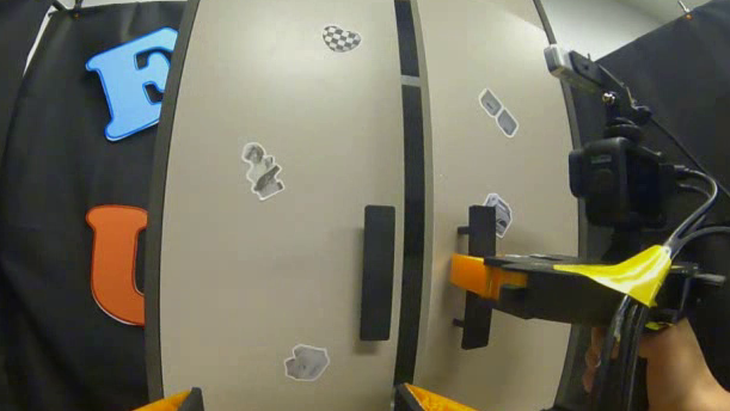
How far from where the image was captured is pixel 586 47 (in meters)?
1.591

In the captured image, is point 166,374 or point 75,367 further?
point 75,367

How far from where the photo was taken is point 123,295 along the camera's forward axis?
0.666m

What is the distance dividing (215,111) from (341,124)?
129 mm

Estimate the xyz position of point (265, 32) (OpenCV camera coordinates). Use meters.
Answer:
(-0.105, -0.225, 0.384)

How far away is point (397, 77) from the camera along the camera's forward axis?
1.347 ft

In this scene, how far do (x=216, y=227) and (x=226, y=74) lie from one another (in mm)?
184

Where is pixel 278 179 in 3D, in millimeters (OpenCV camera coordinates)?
(-83, -29, 362)

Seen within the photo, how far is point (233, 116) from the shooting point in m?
0.359

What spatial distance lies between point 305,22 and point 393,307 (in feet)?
1.226

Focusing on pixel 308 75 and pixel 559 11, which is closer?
pixel 308 75

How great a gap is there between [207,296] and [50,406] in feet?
2.387

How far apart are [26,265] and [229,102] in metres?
0.683

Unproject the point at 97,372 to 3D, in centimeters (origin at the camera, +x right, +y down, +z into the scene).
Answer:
(-57.1, 41.0, 60.5)

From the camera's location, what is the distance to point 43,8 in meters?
0.625

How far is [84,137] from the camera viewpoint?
707mm

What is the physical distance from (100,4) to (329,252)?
1.155m

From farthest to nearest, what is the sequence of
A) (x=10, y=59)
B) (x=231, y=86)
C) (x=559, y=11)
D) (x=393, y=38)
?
(x=559, y=11) > (x=10, y=59) > (x=393, y=38) > (x=231, y=86)

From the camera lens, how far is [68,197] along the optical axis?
2.175 ft

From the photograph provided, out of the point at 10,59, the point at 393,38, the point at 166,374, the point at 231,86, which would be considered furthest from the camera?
the point at 10,59

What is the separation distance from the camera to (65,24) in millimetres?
717

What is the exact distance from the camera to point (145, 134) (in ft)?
2.509

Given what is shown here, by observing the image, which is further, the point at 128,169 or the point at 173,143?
the point at 128,169
